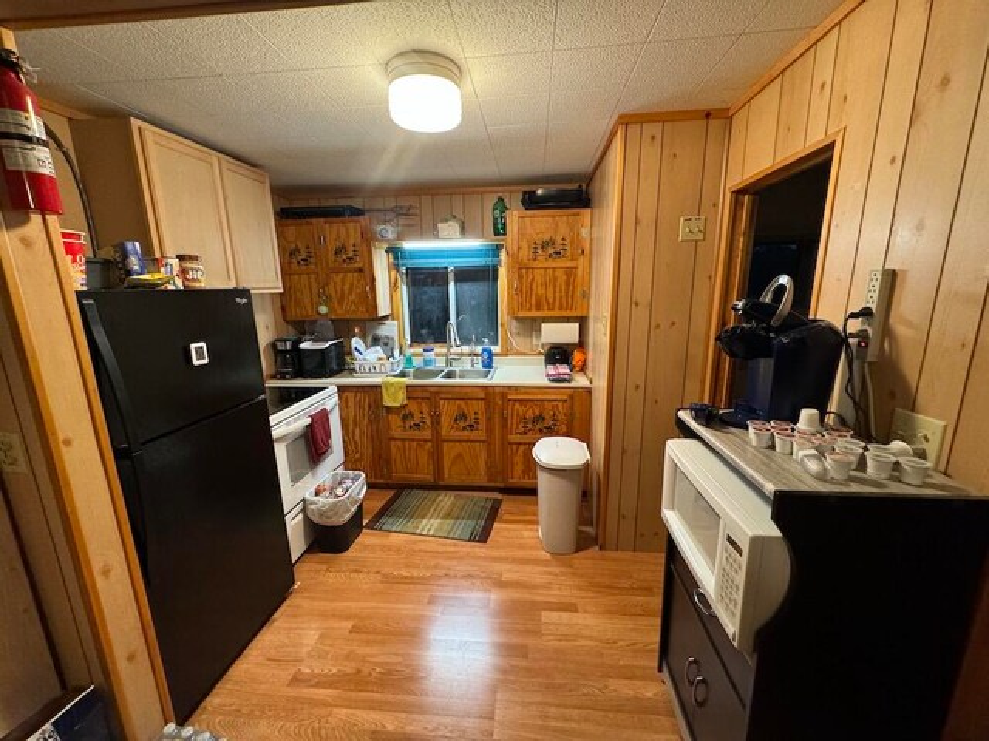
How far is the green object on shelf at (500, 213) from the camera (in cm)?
315.8
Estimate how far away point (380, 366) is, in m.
3.21
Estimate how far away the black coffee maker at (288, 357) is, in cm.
315.4
